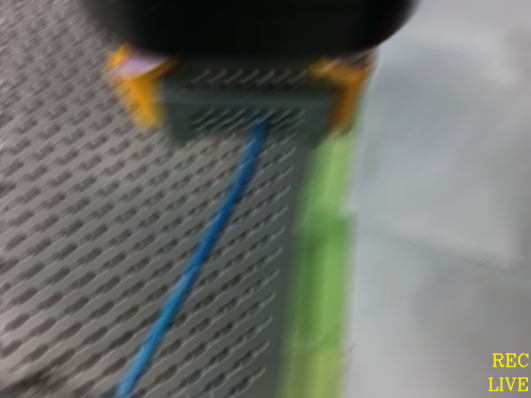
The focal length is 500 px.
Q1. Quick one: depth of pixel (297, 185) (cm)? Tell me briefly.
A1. It's roughly 47.5 centimetres from the lens.

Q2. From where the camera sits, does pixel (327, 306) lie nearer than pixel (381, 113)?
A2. Yep

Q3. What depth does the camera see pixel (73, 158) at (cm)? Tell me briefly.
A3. Pixel (73, 158) sits about 43.1 centimetres away.

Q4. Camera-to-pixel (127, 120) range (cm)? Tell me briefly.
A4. Roughly 45.3 centimetres.

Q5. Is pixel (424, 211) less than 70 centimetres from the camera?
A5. Yep

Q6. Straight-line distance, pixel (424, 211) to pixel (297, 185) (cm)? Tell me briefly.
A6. They're about 13.3 centimetres apart.

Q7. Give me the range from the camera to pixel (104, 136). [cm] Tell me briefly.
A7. Roughly 44.3 centimetres from the viewpoint.

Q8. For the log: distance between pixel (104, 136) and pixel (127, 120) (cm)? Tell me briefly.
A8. Estimated: 2.6 centimetres.

